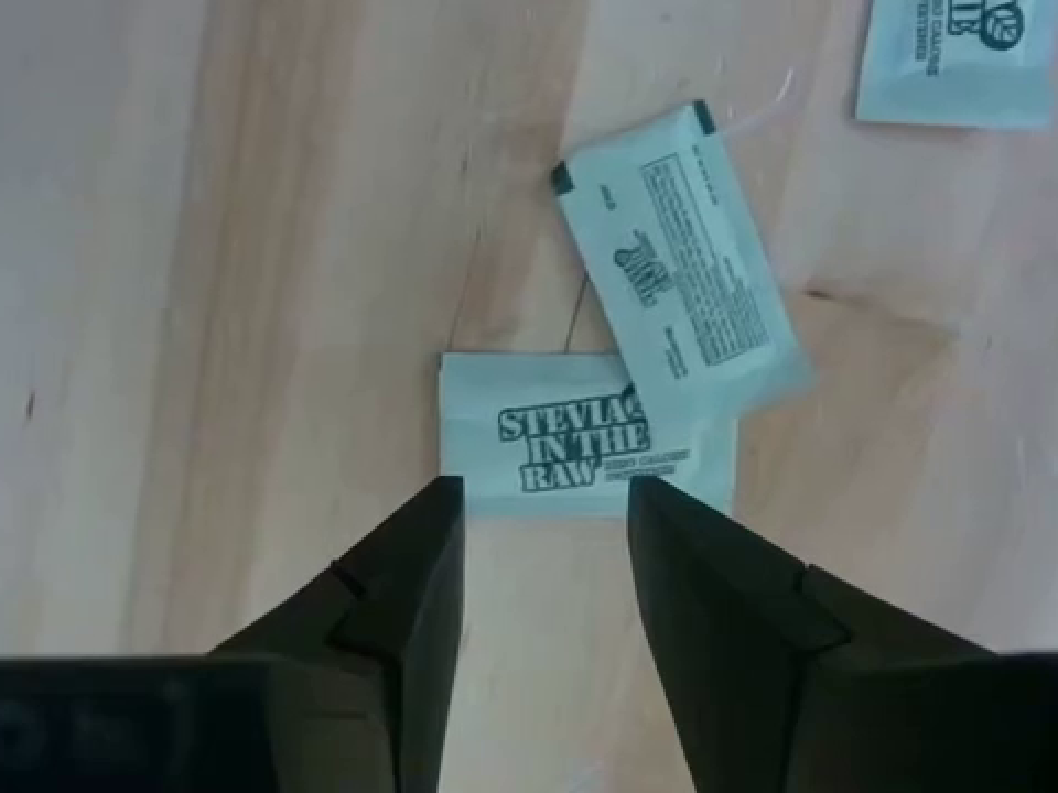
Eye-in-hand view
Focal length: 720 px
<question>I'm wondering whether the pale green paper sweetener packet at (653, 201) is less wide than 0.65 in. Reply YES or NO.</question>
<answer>NO</answer>
